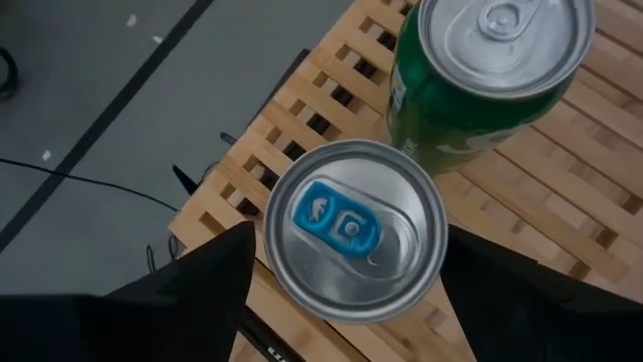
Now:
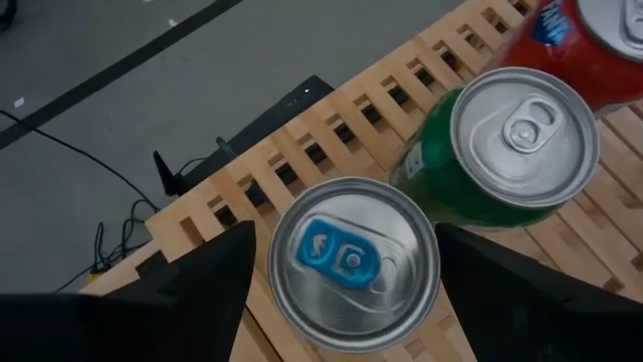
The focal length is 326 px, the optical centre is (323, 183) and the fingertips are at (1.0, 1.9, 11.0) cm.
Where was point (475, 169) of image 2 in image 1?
[458, 74]
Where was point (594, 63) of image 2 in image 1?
out of view
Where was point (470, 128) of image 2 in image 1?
[443, 31]
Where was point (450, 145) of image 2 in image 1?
[427, 56]
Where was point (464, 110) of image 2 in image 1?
[433, 15]
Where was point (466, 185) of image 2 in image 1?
[453, 94]
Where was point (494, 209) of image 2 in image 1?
[490, 112]
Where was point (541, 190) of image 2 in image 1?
[537, 75]
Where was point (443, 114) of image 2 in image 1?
[411, 27]
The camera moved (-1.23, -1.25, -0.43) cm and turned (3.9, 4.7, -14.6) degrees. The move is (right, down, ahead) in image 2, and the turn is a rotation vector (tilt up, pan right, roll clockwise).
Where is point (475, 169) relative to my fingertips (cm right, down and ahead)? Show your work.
In image 1: (458, 74)
Lens distortion: small
Without the rotation = (458, 74) rotated by (-3.9, -4.7, 14.6) degrees = (445, 133)
Disparity in y = 133 - 169 = -36 px
Pixels from centre = 133 - 183 = -50 px
Depth = (focal length × move down - pixels from centre × move ahead) / disparity = (326 × (-1.25) - (-50) × (-0.43)) / (-36) = (-407.5 - 21.5) / (-36) = -429 / (-36) = 11.9 cm
Right of the camera = (x - centre x) × depth / focal length = (475 - 323) × 11.9 / 326 = 5.5 cm
Down from the camera = (y - centre y) × depth / focal length = (169 - 183) × 11.9 / 326 = -0.5 cm
From the fingertips = (right, down, depth) - fingertips = (5.5, -0.5, 11.9) - (1.0, 1.9, 11.0) = (4.5, -2.4, 0.9) cm
Is that point where the fingertips would close? no
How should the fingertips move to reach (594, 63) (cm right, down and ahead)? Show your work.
In image 1: out of view, so can't triangulate
Estimated depth ≈ 13.1 cm
Right of the camera = (x - centre x) × depth / focal length = (594 - 323) × 13.1 / 326 = 10.9 cm
Down from the camera = (y - centre y) × depth / focal length = (63 - 183) × 13.1 / 326 = -4.8 cm
From the fingertips = (right, down, depth) - fingertips = (10.9, -4.8, 13.1) - (1.0, 1.9, 11.0) = (9.9, -6.7, 2.1) cm
Is that point where the fingertips would close? no
